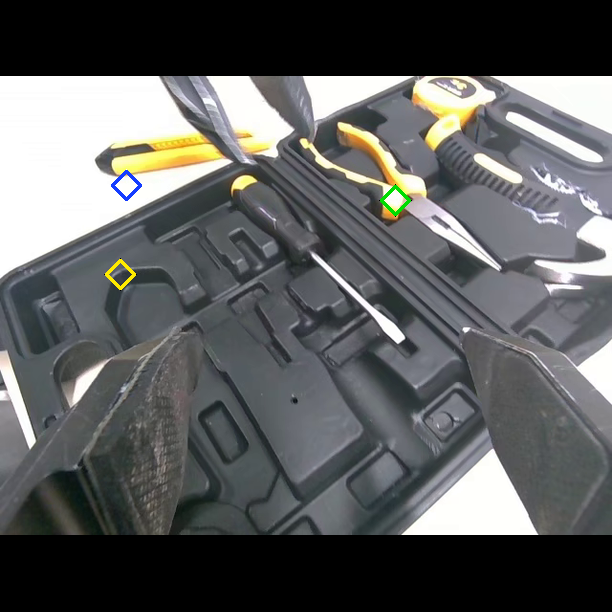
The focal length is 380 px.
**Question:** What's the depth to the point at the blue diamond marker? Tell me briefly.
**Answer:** 293 millimetres from the camera.

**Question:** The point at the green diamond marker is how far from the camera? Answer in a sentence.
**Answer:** I'd estimate 229 millimetres.

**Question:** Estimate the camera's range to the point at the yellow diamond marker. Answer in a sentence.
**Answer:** The camera is 221 millimetres from the point at the yellow diamond marker.

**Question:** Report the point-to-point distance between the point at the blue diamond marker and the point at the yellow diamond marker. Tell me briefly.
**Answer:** Approximately 108 millimetres.

